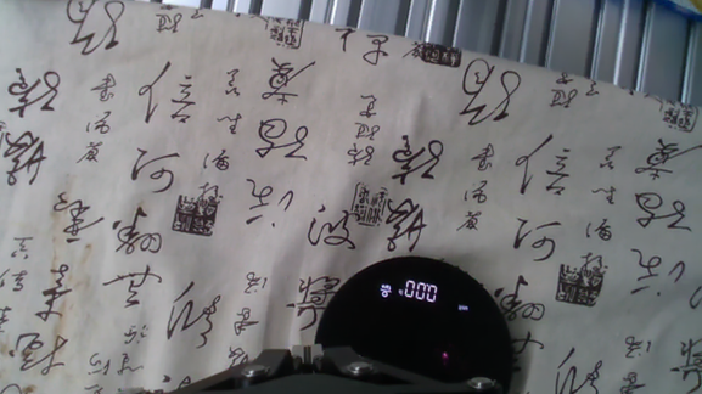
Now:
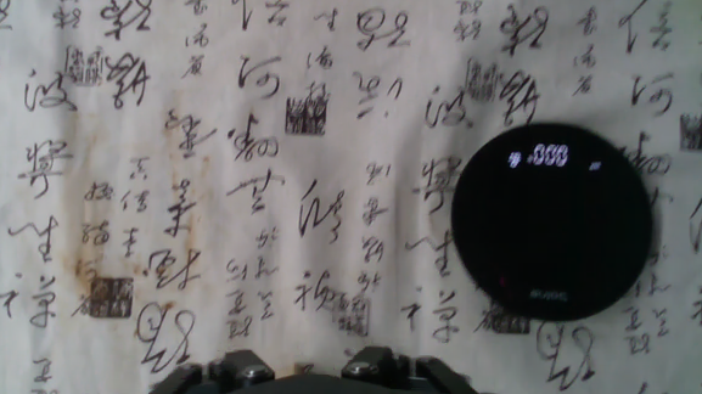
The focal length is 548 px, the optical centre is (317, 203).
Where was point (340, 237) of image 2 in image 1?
[208, 343]
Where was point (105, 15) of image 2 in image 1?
[12, 90]
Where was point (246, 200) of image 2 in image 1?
[121, 292]
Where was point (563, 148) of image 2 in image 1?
[433, 288]
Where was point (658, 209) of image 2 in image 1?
[528, 354]
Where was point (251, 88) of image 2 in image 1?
[144, 181]
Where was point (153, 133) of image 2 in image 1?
[41, 213]
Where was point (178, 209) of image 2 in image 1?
[52, 294]
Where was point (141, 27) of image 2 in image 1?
[46, 107]
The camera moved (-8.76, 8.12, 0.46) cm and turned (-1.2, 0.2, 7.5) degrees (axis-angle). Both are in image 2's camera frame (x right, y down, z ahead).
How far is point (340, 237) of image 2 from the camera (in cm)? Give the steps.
Same point in image 1: (208, 343)
Lens distortion: small
Corrected for the turn = (208, 343) rotated by (1.2, -0.2, -7.5) degrees = (225, 344)
Parallax in x = 225 − 340 = -115 px
Pixels from centre = 225 − 317 = -92 px
Depth = (focal length × move right − pixels from centre × move ahead) / parallax = (548 × (-8.76) − (-92) × 0.46) / (-115) = (-4800.48 − (-42.32)) / (-115) = -4758.16 / (-115) = 41.4 cm
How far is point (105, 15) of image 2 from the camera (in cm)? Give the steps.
Same point in image 1: (12, 90)
Lens distortion: small
Corrected for the turn = (12, 90) rotated by (1.2, -0.2, -7.5) degrees = (-5, 119)
Parallax in x = -5 − 105 = -110 px
Pixels from centre = -5 − 317 = -322 px
Depth = (focal length × move right − pixels from centre × move ahead) / parallax = (548 × (-8.76) − (-322) × 0.46) / (-110) = (-4800.48 − (-148.12)) / (-110) = -4652.36 / (-110) = 42.3 cm
